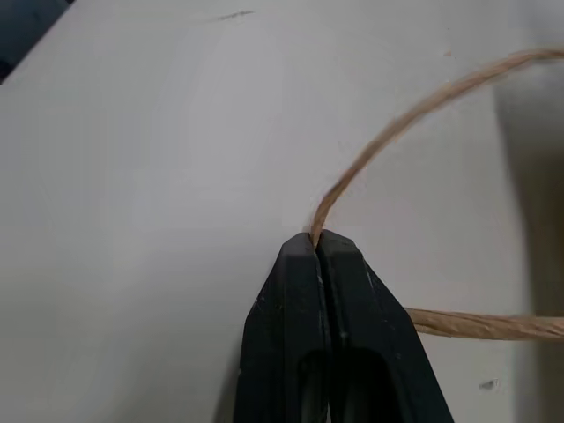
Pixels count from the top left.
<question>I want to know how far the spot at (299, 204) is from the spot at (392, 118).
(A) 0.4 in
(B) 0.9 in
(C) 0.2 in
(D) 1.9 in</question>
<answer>(D)</answer>
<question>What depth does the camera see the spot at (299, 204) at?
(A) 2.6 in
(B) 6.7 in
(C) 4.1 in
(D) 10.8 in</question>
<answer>(C)</answer>
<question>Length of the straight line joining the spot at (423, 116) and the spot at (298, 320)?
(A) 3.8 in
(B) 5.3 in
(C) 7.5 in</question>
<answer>(A)</answer>
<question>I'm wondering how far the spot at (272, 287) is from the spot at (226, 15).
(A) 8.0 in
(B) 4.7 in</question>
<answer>(B)</answer>
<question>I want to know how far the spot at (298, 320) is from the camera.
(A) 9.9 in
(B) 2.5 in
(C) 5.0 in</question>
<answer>(B)</answer>
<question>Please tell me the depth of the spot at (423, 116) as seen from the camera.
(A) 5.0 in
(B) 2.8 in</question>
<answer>(A)</answer>
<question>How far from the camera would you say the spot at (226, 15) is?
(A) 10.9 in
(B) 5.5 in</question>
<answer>(B)</answer>
